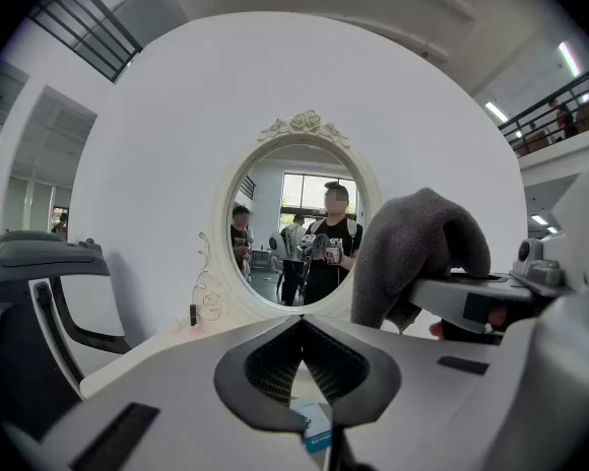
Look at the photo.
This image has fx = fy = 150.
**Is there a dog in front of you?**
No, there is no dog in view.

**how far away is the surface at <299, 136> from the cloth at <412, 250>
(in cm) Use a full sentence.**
The distance from the cloth at <412, 250> to the surface at <299, 136> is 51.9 centimetres.

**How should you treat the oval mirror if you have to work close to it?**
Gently, without bumping the glass.

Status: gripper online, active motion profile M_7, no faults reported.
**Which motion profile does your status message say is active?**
M_7

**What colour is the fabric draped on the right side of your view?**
Grey.

